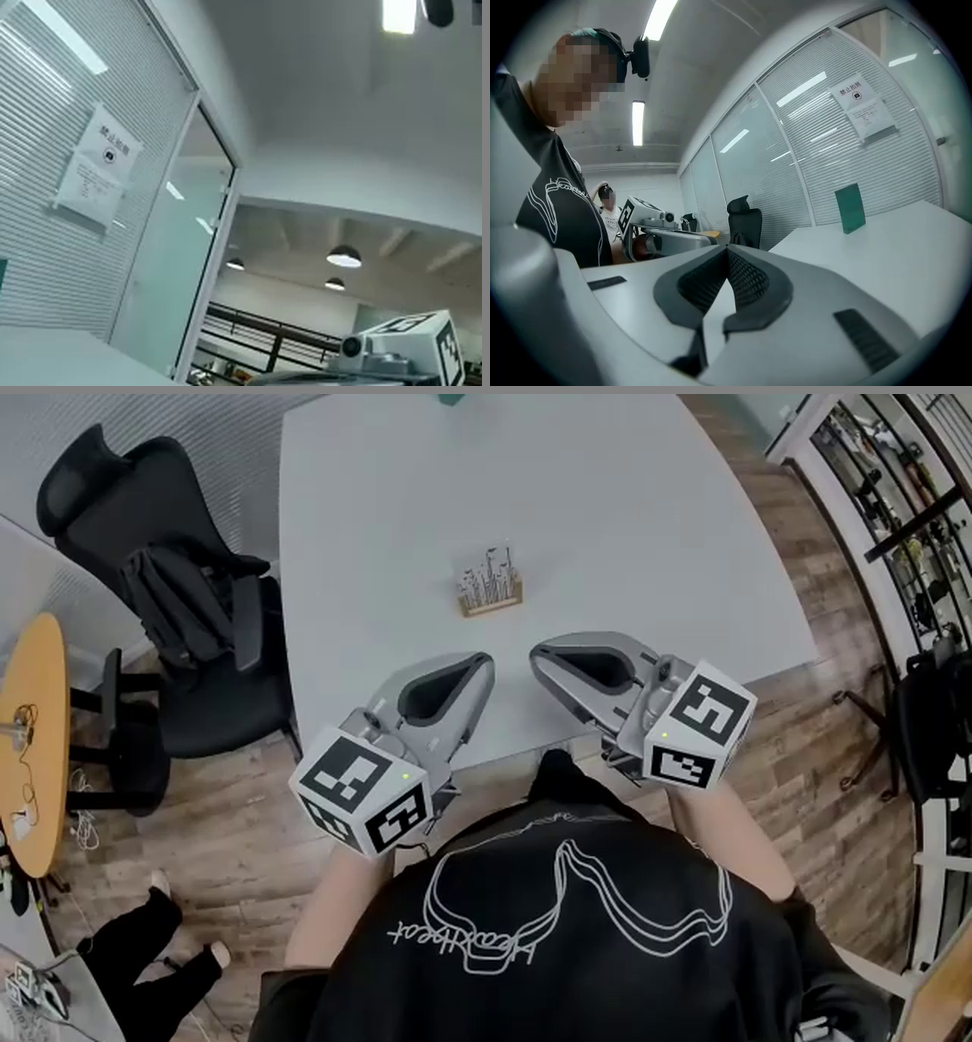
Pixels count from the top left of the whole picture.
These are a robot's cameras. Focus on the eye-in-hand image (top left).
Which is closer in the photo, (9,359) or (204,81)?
(9,359)

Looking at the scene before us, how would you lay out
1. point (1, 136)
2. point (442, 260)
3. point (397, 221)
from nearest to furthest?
point (1, 136)
point (397, 221)
point (442, 260)

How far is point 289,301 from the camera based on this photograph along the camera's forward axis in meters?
5.718

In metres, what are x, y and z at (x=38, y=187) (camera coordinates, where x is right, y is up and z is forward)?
(-0.754, 0.065, 0.813)

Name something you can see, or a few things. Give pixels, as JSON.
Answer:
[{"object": "glass wall", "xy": [100, 169]}]

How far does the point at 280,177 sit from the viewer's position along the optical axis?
2.579 m

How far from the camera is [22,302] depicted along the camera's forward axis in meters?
0.697

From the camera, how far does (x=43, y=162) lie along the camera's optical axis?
0.837m

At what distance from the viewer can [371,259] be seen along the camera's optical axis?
5790 mm

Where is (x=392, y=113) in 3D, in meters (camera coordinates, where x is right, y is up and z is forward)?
(1.584, 0.907, 2.643)

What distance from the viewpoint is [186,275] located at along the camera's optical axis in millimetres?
1875

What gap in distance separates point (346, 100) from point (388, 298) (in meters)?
4.717

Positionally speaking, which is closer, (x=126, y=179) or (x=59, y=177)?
(x=59, y=177)

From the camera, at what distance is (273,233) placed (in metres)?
5.897

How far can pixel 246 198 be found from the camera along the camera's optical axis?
8.571ft

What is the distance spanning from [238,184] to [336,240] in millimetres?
3864

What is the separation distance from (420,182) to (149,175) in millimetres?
2263

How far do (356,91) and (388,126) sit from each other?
536 mm
